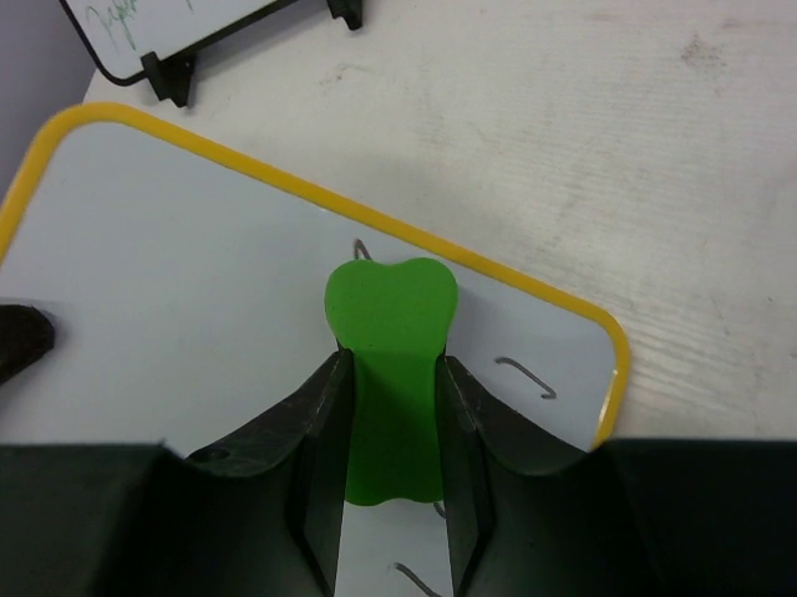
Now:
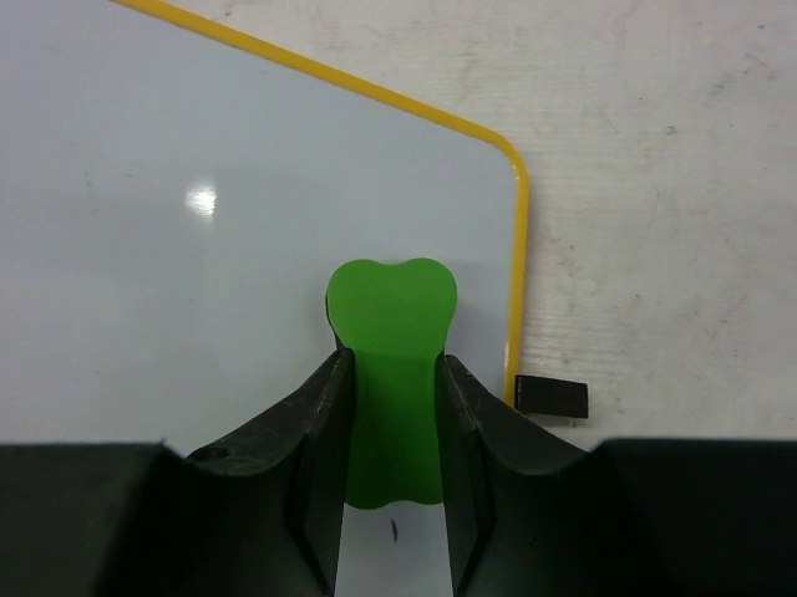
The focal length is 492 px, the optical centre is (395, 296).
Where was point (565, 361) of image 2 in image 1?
hidden
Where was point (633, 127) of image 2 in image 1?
[749, 334]
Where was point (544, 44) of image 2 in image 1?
[667, 196]
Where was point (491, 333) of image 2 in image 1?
hidden
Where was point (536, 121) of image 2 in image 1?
[633, 292]
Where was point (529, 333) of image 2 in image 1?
hidden
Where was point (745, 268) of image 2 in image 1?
out of view
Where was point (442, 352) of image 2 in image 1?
on the gripper
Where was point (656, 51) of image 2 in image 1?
out of view
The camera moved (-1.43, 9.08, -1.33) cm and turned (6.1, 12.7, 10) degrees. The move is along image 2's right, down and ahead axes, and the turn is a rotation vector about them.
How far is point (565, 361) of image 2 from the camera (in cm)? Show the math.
In image 1: hidden, so can't triangulate
Depth by eye ≈ 20.1 cm
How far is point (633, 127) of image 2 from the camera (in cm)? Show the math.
In image 1: (749, 334)
Lens distortion: small
Corrected for the turn = (749, 334) rotated by (-6.1, -12.7, -10) degrees = (612, 333)
Disparity in y = 333 - 127 = 206 px
Pixels from centre = 333 - 296 = 37 px
Depth = (focal length · move down - pixels from centre · move ahead) / disparity = (492 · 9.08 - 37 · (-1.33)) / 206 = (4467.36 - (-49.21)) / 206 = 4516.57 / 206 = 21.9 cm
